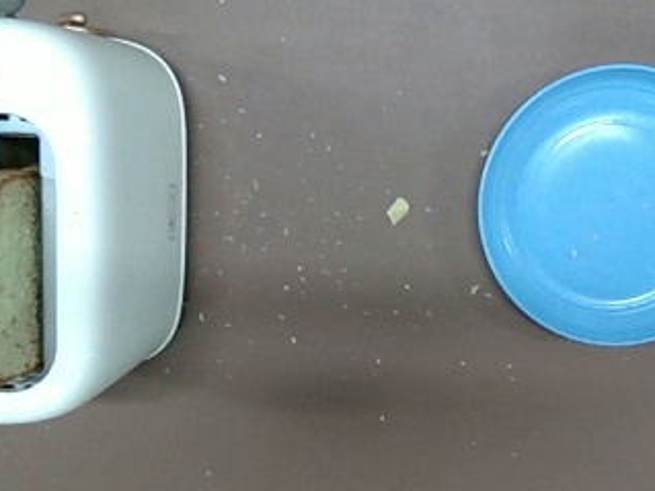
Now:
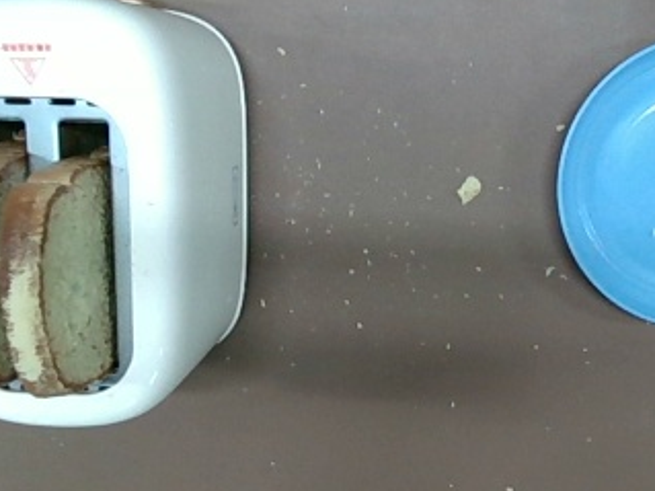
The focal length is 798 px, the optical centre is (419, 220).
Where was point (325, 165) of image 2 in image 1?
[262, 186]
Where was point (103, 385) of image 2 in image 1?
[27, 383]
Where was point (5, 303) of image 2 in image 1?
out of view
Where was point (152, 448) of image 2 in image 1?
[93, 458]
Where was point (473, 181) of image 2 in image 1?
[401, 203]
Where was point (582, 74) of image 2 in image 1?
[504, 103]
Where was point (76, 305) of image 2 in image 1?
[0, 304]
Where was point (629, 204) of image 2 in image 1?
[549, 226]
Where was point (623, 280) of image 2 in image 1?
[544, 299]
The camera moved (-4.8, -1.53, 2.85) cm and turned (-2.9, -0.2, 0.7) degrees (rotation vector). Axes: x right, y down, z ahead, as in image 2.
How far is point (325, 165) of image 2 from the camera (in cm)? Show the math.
Match in image 1: (262, 186)
Lens distortion: small
Without the rotation = (262, 186) rotated by (2.9, 0.2, -0.7) degrees = (264, 147)
Parallax in x = 264 − 325 = -61 px
Pixels from centre = 264 − 419 = -155 px
Depth = (focal length × move right − pixels from centre × move ahead) ÷ parallax = (798 × (-4.8) − (-155) × 2.85) ÷ (-61) = (-3830.4 − (-441.75)) ÷ (-61) = -3388.65 ÷ (-61) = 55.6 cm
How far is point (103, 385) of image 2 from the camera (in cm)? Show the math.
Match in image 1: (27, 383)
Lens distortion: small
Without the rotation = (27, 383) rotated by (2.9, 0.2, -0.7) degrees = (36, 346)
Parallax in x = 36 − 103 = -67 px
Pixels from centre = 36 − 419 = -383 px
Depth = (focal length × move right − pixels from centre × move ahead) ÷ parallax = (798 × (-4.8) − (-383) × 2.85) ÷ (-67) = (-3830.4 − (-1091.55)) ÷ (-67) = -2738.85 ÷ (-67) = 40.9 cm
